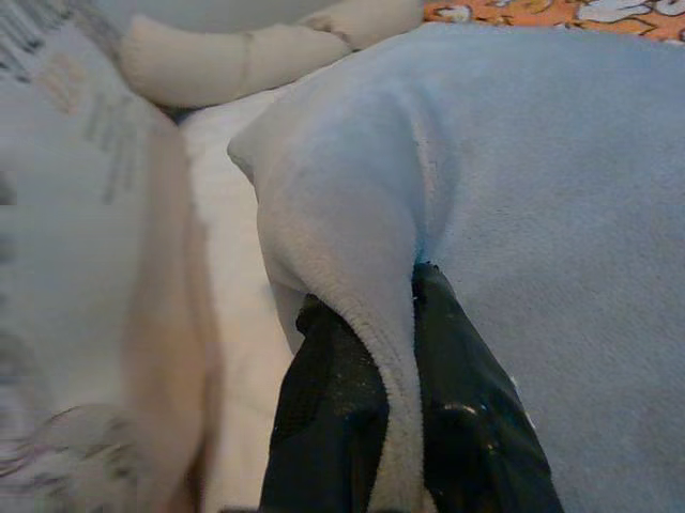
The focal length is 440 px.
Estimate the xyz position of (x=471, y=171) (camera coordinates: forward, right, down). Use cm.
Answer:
(11.2, 3.2, -2.3)

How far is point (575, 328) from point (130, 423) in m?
0.291

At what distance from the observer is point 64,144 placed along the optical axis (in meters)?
0.436

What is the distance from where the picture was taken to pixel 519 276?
96 millimetres

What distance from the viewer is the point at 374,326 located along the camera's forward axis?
0.063 m

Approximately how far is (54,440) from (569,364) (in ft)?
0.816

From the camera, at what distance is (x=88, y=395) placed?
0.270 m

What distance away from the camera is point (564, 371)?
0.275ft

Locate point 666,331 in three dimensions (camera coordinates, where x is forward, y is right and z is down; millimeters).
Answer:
(85, 62, 14)

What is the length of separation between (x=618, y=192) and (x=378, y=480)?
0.089 metres

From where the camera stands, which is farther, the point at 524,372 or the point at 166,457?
the point at 166,457

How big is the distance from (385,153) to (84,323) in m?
0.293

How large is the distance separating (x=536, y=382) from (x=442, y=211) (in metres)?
0.043

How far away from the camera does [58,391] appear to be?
0.824ft

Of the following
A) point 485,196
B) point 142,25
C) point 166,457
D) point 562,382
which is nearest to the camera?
point 562,382

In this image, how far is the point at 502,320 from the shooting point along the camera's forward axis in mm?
91

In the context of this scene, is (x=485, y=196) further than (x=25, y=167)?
No

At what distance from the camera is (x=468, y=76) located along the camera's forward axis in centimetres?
12.7

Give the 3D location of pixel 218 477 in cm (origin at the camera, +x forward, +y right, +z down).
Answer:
(33.8, -9.9, 16.8)

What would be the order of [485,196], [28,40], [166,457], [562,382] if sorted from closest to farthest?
[562,382], [485,196], [166,457], [28,40]

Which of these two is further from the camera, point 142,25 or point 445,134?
point 142,25

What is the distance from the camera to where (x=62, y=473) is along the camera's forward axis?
0.212m

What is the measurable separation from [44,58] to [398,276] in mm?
635
